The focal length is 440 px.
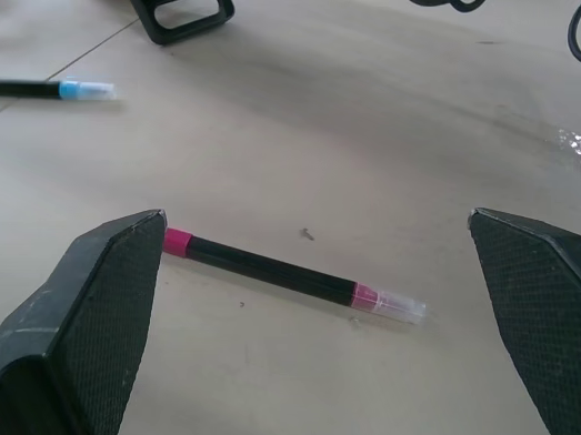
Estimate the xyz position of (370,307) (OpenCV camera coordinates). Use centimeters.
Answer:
(3.5, 4.0, 19.2)

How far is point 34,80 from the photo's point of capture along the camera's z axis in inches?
10.64

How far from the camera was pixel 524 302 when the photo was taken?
0.262 ft

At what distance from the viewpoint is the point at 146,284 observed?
0.283ft

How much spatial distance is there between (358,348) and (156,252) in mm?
114

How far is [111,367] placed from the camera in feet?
0.227

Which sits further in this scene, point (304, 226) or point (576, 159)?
point (576, 159)

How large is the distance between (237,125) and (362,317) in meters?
0.147

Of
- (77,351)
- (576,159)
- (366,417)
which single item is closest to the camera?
(77,351)

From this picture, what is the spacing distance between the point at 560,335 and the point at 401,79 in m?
0.298

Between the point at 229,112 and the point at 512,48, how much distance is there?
287mm

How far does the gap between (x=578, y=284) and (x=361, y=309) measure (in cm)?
13.0

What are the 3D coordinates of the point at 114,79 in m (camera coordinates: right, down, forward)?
(-0.121, -0.096, 0.292)

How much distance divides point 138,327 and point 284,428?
95 millimetres

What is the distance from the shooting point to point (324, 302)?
19.3cm

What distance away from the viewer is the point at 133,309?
0.259 ft

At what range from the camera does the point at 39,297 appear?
0.062m

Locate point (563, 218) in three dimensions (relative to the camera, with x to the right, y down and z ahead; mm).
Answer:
(158, 0, 252)

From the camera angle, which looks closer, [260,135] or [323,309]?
[323,309]

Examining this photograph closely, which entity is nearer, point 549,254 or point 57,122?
point 549,254

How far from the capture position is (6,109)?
0.258m

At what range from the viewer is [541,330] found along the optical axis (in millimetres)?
75

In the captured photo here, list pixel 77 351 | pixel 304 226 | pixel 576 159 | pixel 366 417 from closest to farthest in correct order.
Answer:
pixel 77 351
pixel 366 417
pixel 304 226
pixel 576 159
